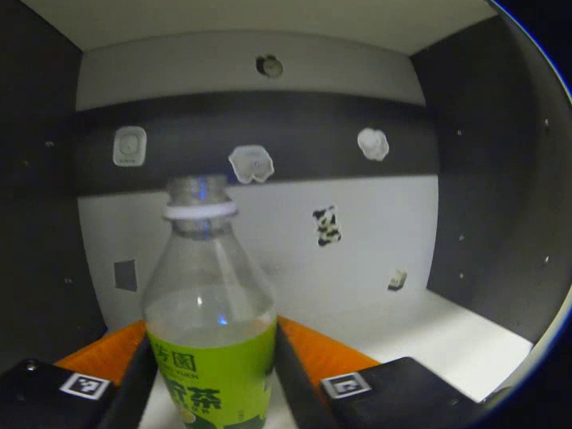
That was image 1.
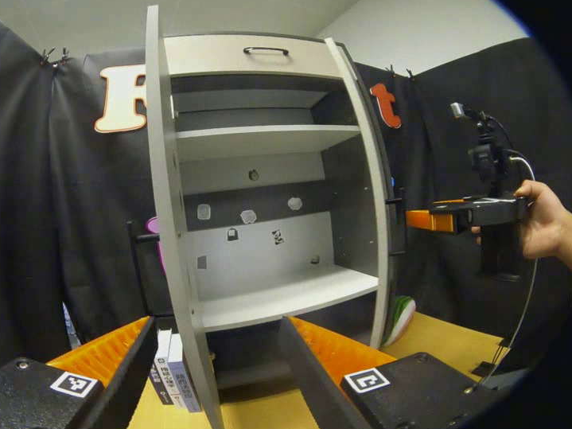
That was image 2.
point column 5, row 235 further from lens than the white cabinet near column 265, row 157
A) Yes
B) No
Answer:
B) No
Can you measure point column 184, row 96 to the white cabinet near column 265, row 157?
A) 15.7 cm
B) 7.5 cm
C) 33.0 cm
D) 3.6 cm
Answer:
C) 33.0 cm
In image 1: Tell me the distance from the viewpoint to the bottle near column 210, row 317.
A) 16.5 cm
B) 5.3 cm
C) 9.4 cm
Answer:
C) 9.4 cm
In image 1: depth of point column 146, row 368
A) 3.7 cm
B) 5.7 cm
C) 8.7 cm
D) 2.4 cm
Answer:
C) 8.7 cm
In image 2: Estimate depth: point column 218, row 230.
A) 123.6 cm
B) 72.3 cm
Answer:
B) 72.3 cm
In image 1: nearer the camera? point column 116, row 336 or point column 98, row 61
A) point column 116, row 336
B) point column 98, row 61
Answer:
A) point column 116, row 336
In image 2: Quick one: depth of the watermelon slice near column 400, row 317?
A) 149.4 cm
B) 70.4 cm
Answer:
B) 70.4 cm
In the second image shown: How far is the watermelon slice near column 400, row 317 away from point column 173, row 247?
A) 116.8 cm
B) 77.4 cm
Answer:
B) 77.4 cm
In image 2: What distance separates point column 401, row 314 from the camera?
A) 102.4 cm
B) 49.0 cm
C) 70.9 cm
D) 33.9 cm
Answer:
C) 70.9 cm
